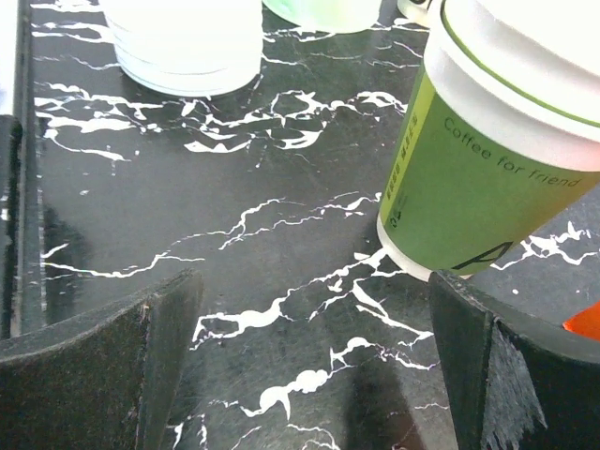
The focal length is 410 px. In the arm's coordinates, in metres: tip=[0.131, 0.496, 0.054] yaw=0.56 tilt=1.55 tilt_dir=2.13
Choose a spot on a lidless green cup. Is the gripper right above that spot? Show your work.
Lidless green cup: pixel (500, 159)
Spot straight below the gripper: (299, 321)
Offset right in the image ≈ 0.052 m
Offset up in the image ≈ 0.018 m
Image right, in the arm's axes = (cos(yaw), sin(yaw)) = (cos(0.56), sin(0.56)) = (0.847, 0.531)
Image up, in the arm's axes = (-sin(yaw), cos(yaw)) = (-0.531, 0.847)
Move = offset right × image right + offset up × image up = 0.052 × (0.847, 0.531) + 0.018 × (-0.531, 0.847) = (0.034, 0.043) m
New position = tip + move = (0.131, 0.496) + (0.034, 0.043) = (0.165, 0.539) m
Distance to move = √(0.034² + 0.043²) = 0.055 m
Lined up (within 0.02 m)? 0.055 ≥ 0.02, so no
